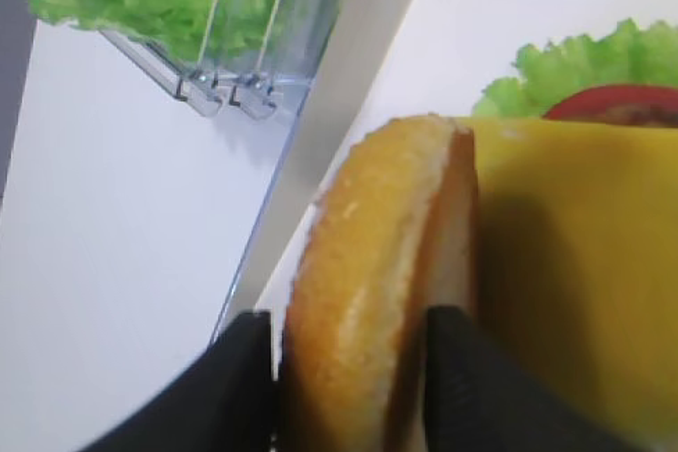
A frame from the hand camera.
In gripper-forward terms, how far away is the red tomato slice near (652, 106) from the tips?
(a) 6 centimeters
(b) 8 centimeters
(a) 6 centimeters
Which way, and how far, should the hand shift sideways to be centered on the red tomato slice near (652, 106)?
(a) left: 7 centimeters
(b) right: 7 centimeters
(b) right: 7 centimeters
